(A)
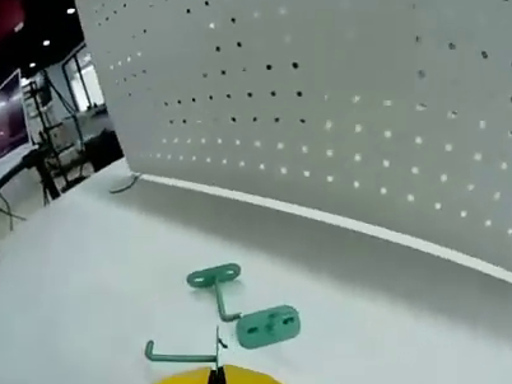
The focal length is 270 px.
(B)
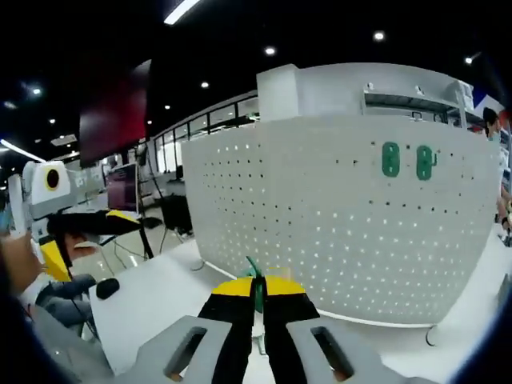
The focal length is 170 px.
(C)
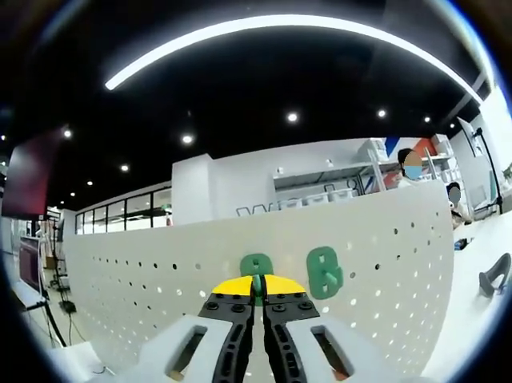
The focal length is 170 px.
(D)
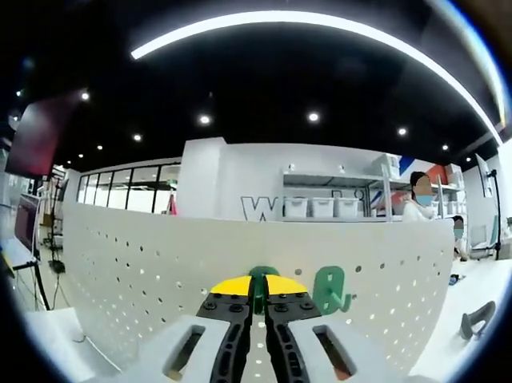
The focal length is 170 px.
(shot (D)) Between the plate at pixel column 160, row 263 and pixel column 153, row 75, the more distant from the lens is pixel column 153, row 75.
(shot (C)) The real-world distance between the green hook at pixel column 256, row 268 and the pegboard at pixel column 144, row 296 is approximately fourteen centimetres.
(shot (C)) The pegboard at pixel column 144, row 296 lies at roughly thirteen centimetres from the camera.
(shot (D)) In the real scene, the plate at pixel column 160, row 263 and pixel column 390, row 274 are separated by twenty-two centimetres, point to point.
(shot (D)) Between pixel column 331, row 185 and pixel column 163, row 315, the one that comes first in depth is pixel column 163, row 315.
